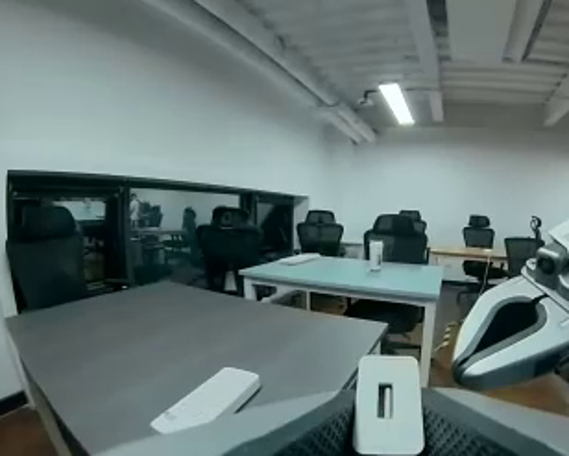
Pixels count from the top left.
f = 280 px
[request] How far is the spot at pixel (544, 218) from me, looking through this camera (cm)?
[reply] 262.7
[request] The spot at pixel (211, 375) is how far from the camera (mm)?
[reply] 562
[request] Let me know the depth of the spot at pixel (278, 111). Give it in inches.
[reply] 127.0
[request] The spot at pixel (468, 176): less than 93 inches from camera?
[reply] No.
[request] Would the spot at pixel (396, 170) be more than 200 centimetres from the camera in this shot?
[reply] Yes.
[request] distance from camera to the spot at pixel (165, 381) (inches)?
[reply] 21.3
